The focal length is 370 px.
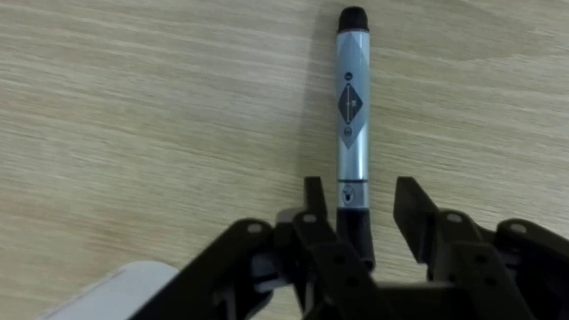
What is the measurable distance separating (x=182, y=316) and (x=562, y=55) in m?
0.21

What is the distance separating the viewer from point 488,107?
0.19m

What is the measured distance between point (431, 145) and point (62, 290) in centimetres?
21.6

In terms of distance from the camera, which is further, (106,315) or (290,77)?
(290,77)

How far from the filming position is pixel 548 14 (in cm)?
18.0

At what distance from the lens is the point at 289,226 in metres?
0.13

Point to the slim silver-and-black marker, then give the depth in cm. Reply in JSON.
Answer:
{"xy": [353, 109], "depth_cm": 17.7}

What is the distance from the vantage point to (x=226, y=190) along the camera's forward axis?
0.650ft

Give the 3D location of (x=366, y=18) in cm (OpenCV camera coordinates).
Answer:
(4.0, -6.9, 18.0)

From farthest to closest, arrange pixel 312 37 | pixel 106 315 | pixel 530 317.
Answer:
pixel 312 37
pixel 106 315
pixel 530 317

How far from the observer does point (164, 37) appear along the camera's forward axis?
0.632ft

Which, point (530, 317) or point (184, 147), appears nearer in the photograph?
point (530, 317)

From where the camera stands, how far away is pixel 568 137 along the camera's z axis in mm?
185

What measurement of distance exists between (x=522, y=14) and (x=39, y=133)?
0.26m

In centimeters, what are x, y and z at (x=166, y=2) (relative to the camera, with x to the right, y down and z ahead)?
(-6.1, -8.1, 19.1)

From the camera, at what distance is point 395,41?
186 mm

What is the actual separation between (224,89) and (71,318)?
11.9 cm

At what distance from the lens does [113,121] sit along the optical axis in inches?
7.79
